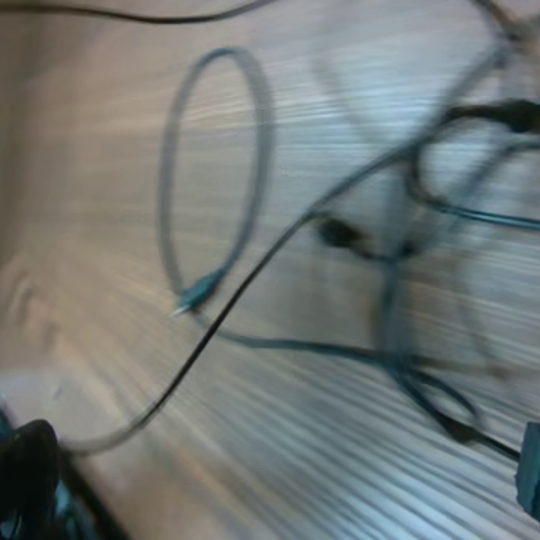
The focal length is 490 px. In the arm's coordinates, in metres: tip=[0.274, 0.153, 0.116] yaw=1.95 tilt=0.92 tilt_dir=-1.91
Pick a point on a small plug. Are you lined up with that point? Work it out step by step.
Small plug: pixel (200, 293)
Spot straight below the gripper: (536, 390)
Gap right in the image ≈ -0.236 m
Gap up in the image ≈ 0.049 m
Image right, in the arm's axes = (cos(yaw), sin(yaw)) = (cos(1.95), sin(1.95)) = (-0.370, 0.929)
Image up, in the arm's axes = (-sin(yaw), cos(yaw)) = (-0.929, -0.370)
Move = gap right × image right + gap up × image up = -0.236 × (-0.370, 0.929) + 0.049 × (-0.929, -0.370) = (0.042, -0.237) m
Goal = tip + move = (0.274, 0.153) + (0.042, -0.237) = (0.316, -0.084) m
Distance to move = √(0.042² + (-0.237)²) = 0.241 m
Lined up (within 0.02 m)? 0.241 ≥ 0.02, so no
